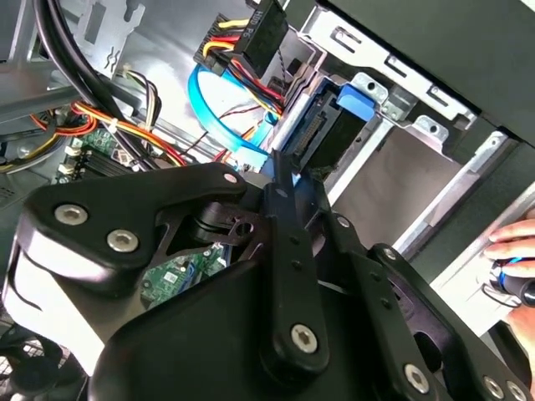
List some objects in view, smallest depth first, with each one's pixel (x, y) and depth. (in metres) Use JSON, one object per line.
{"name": "black power connector", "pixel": [267, 27], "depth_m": 0.117}
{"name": "metal drive bracket", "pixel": [324, 28], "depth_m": 0.127}
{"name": "black cable", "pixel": [233, 31], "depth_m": 0.127}
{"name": "metal drive bracket", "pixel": [496, 139], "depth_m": 0.142}
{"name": "black power connector", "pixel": [216, 63], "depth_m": 0.156}
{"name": "black cable", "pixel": [58, 42], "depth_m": 0.173}
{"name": "orange and red wire", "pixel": [94, 116], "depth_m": 0.210}
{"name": "metal drive bracket", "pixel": [104, 27], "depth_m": 0.227}
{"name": "black cable", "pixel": [148, 85], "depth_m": 0.252}
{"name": "black cable", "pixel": [28, 134], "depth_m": 0.289}
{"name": "black computer fan", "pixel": [32, 378], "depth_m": 0.297}
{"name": "black cable", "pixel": [17, 164], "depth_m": 0.300}
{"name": "green circuit board", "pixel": [102, 140], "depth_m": 0.306}
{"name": "green circuit board", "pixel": [162, 282], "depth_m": 0.375}

